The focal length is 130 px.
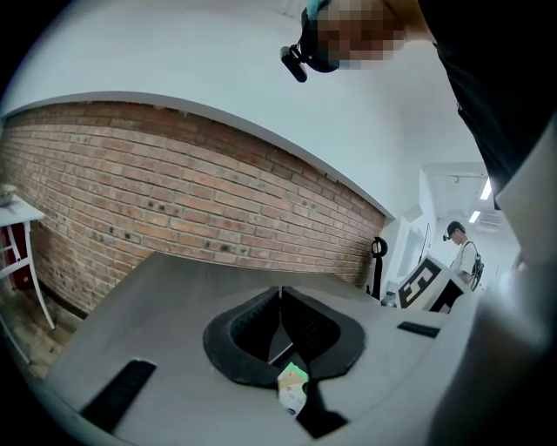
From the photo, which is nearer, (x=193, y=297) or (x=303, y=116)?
(x=193, y=297)

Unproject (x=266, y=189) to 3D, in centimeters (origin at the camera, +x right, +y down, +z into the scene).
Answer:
(-6.1, -16.3, 67.4)

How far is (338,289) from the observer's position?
692 mm

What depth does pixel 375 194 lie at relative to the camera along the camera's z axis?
88.5cm

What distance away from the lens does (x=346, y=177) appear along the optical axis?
72.4 centimetres

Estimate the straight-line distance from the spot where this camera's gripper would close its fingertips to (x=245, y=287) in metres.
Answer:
0.459

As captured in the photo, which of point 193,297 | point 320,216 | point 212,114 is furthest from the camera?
point 320,216

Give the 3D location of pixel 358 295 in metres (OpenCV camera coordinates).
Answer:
(0.477, 0.451, 0.652)

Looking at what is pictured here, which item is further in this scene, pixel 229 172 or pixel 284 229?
pixel 284 229

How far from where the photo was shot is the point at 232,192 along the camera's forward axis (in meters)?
0.606

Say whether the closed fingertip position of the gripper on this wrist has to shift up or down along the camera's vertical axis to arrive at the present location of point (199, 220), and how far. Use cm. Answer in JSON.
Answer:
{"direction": "up", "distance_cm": 5.2}

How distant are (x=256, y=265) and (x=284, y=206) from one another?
1.184 feet

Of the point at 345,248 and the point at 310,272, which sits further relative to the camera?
the point at 345,248

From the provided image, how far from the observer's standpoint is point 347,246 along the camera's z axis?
3.315 ft

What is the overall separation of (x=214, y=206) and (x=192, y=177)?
171 mm

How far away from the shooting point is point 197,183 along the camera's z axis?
53.3 cm

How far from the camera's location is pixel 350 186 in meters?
0.835

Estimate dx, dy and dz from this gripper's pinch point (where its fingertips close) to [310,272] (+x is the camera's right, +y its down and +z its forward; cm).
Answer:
(21.6, 31.0, 76.0)

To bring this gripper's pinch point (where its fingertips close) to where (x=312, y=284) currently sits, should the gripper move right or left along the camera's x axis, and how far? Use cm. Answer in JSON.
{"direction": "right", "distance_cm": 18.3}

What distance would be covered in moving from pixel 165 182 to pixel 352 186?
3.552 feet

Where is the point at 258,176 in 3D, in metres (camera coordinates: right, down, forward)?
(-0.099, -0.226, 0.647)

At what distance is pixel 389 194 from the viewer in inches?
39.33

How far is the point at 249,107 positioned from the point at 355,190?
32.95 inches

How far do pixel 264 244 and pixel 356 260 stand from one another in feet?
3.069

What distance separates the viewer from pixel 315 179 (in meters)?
0.791

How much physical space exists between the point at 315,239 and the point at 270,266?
1.136ft

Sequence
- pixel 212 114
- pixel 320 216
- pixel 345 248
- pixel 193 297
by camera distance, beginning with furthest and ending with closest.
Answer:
pixel 345 248, pixel 320 216, pixel 212 114, pixel 193 297
